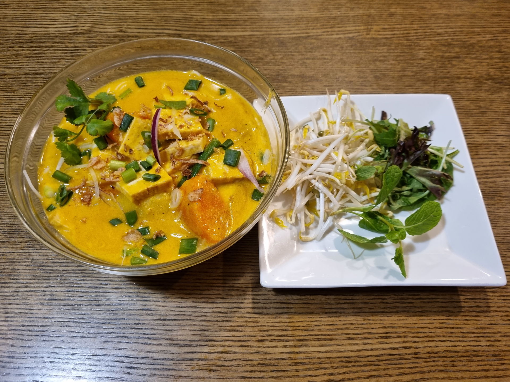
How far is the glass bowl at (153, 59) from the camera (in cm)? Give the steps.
Endpoints: (5, 156), (287, 156)
Physical span ≈ 25.3 cm
Span in pixels = 287 − 5 = 282 px
Focal length ≈ 380 px
Depth = focal length × physical span / span in pixels = 380 × 25.3 / 282 = 34.1 cm
